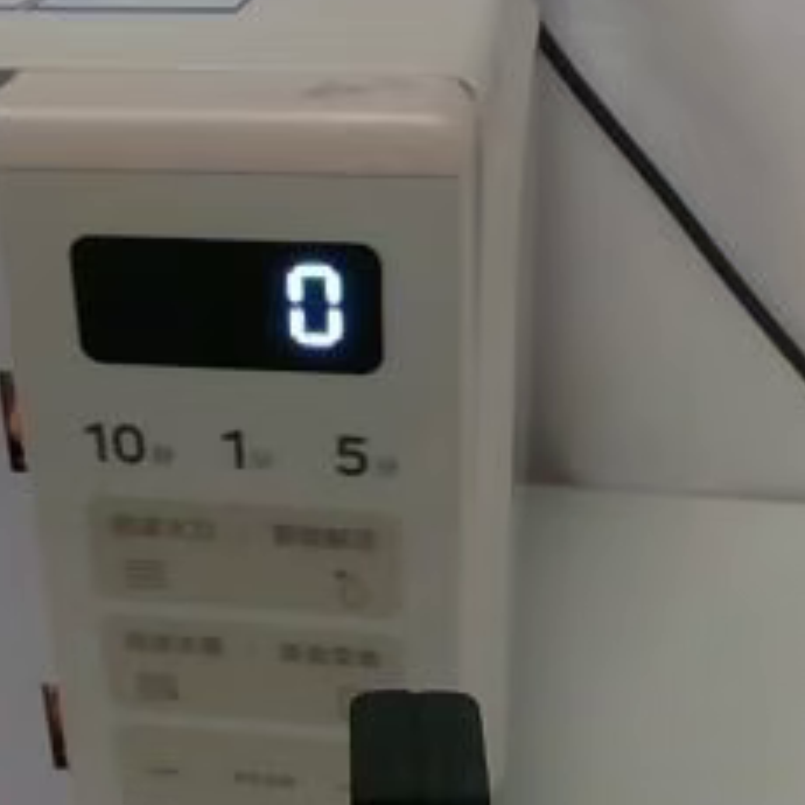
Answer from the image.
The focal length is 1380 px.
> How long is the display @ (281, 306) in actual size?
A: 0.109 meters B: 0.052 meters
B
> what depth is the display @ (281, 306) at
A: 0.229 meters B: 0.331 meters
A
